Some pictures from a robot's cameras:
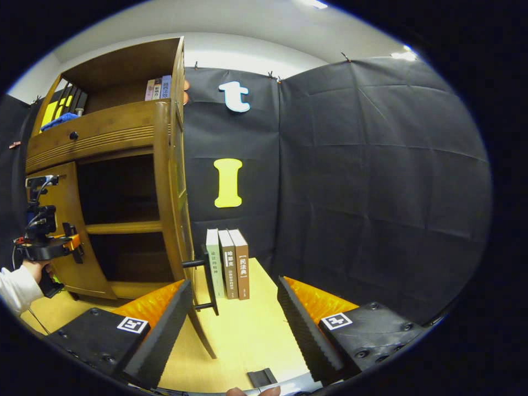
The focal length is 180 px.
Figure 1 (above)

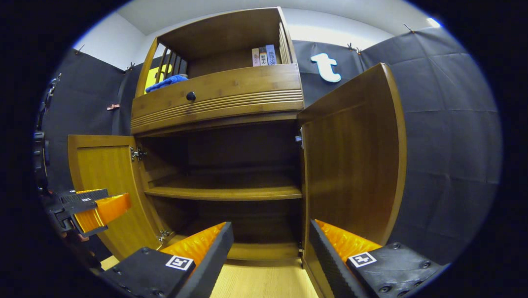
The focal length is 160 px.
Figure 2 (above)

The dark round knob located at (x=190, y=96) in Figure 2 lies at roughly 37 cm from the camera.
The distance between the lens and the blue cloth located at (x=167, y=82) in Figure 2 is 44 cm.
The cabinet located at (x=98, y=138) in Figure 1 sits 28 cm from the camera.
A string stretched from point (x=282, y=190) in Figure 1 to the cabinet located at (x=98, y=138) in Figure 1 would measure 106 cm.
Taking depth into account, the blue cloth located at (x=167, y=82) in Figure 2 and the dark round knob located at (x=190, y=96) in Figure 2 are 20 cm apart.
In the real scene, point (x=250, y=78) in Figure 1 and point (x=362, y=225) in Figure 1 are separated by 129 cm, point to point.
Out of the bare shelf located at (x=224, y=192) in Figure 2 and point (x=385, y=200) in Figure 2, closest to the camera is point (x=385, y=200) in Figure 2.
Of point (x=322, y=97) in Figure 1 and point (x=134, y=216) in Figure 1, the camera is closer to point (x=134, y=216) in Figure 1.
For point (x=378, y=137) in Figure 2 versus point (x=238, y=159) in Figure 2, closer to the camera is point (x=378, y=137) in Figure 2.
